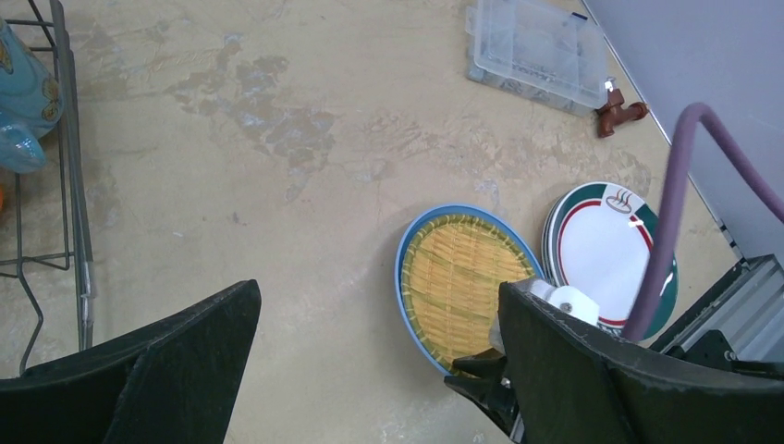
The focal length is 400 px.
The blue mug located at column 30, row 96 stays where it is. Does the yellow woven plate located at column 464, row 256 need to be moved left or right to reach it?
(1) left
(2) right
(1)
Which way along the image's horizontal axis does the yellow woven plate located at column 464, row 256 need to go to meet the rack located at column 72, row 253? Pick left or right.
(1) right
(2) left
(2)
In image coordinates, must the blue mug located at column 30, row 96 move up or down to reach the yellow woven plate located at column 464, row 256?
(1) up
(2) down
(2)
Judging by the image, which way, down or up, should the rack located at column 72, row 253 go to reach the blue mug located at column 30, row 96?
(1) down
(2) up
(2)
